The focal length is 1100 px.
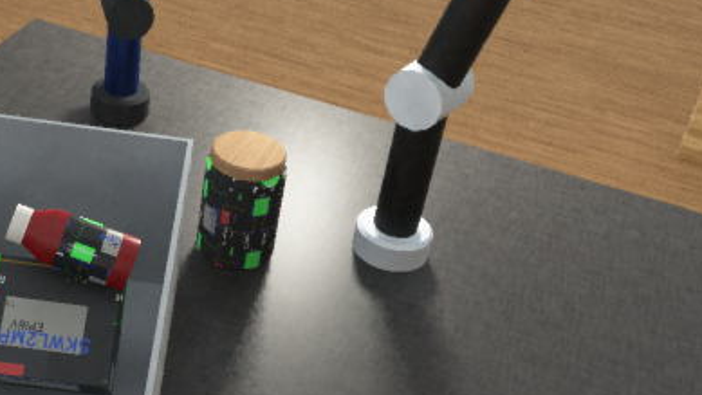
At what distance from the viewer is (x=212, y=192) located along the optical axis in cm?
107.0

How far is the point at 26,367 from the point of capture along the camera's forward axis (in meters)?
0.865

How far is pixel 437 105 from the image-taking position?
1046 mm

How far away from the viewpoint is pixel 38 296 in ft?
2.901
